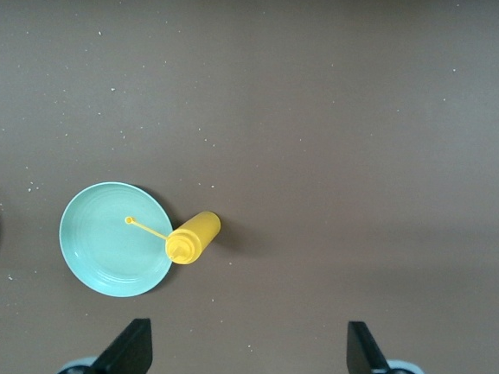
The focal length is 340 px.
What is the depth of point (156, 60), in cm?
53.3
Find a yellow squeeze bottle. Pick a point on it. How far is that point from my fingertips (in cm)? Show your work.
Where the fingertips would meet: at (252, 328), depth ≈ 16.4 cm
Yellow squeeze bottle: at (188, 240), depth ≈ 42.5 cm
Forward = object depth − fingertip depth = 42.5 − 16.4 = 26.1 cm
Right of the fingertips ≈ -9.8 cm
Down from the fingertips ≈ -1.7 cm
Straight-line distance = √(forward² + right² + down²) = √(26.1² + (-9.8)² + (-1.7)²) = 27.9 cm
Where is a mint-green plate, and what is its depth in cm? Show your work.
Location: (115, 257)
Edge pixels: (115, 182), (115, 295)
Span in pixels = 295 − 182 = 113 px
Real span ≈ 19.6 cm
Distance = focal length × real span / span in pixels = 340 × 19.6 / 113 = 59.0 cm
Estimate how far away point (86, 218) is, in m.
0.569
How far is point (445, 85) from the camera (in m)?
0.519
